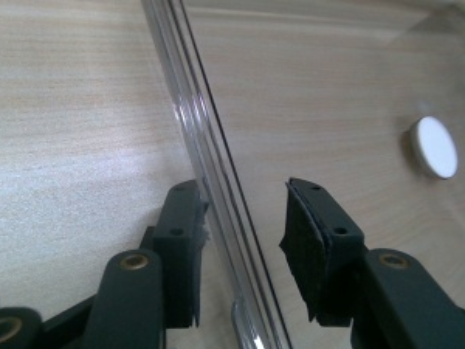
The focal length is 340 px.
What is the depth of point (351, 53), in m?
0.185
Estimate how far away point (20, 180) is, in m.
0.090
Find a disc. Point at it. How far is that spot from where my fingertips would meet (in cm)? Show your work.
Where the fingertips would meet: pixel (243, 205), depth ≈ 11.2 cm
Disc: pixel (436, 146), depth ≈ 18.0 cm
Ahead = object depth - fingertip depth = 18.0 - 11.2 = 6.8 cm
Right of the fingertips ≈ 11.1 cm
Down from the fingertips ≈ -2.8 cm
Total distance = sqrt(ahead^2 + right^2 + down^2) = sqrt(6.8^2 + 11.1^2 + (-2.8)^2) = 13.3 cm
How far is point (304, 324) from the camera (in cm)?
9.9
